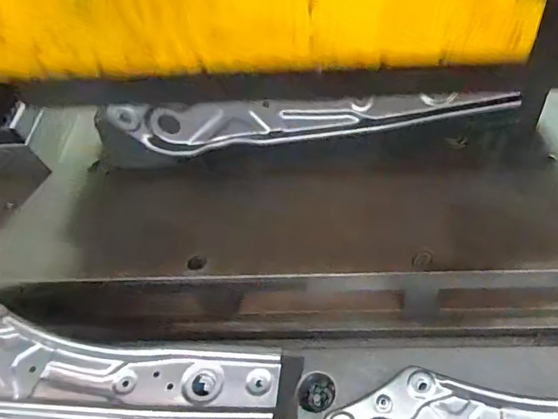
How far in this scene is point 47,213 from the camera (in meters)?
0.629

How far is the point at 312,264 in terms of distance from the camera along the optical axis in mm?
532

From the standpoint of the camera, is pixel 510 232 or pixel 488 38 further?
pixel 510 232

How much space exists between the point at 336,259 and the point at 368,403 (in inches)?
6.51

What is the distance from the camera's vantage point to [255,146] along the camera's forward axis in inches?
21.64

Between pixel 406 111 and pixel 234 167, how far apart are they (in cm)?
20.3

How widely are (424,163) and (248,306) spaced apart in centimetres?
28.1

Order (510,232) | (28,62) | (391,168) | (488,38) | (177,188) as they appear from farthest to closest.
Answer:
(177,188) → (391,168) → (510,232) → (28,62) → (488,38)

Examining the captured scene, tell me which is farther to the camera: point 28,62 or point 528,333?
point 528,333

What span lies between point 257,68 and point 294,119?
14.52 inches

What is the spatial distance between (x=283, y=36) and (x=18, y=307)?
0.582 meters

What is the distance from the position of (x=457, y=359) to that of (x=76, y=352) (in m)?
0.530

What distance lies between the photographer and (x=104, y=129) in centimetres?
62.9

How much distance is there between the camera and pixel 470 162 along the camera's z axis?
0.499 meters

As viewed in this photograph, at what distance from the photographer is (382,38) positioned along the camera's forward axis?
0.504 ft

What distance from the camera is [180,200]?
573 mm

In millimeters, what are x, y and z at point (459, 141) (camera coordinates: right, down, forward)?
(202, -75, 498)

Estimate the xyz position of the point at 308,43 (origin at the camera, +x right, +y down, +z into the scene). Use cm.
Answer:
(1.1, -5.4, 15.9)

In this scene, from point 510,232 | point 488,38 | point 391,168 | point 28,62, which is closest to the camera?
point 488,38

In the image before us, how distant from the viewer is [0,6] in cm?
16.7

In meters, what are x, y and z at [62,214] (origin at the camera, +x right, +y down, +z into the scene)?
(-0.249, 0.010, 0.625)

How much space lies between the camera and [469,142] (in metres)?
0.496

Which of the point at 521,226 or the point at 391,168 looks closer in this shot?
the point at 521,226
